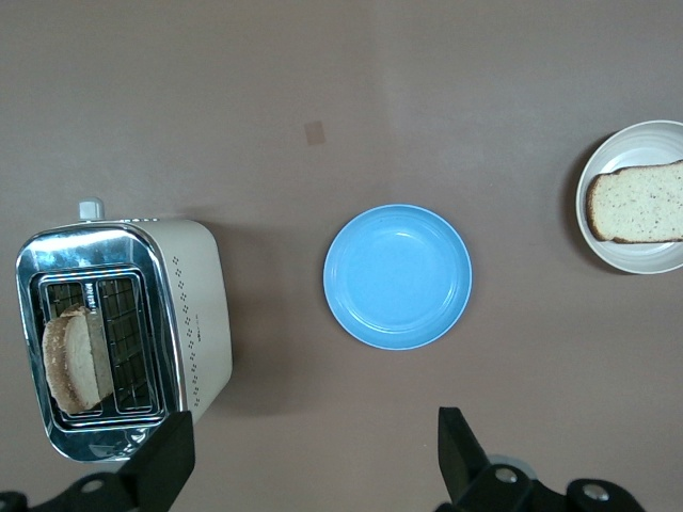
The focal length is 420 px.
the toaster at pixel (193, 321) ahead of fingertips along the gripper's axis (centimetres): 29.3
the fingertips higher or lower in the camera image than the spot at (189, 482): higher
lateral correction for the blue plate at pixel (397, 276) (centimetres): right 8.2
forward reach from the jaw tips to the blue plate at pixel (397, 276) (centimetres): 41.1
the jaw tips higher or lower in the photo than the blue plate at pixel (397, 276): lower
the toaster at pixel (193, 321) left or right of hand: left
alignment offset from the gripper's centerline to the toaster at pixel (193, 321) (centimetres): left 15.9, then down 3.2
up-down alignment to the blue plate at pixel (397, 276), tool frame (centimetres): up 0.4
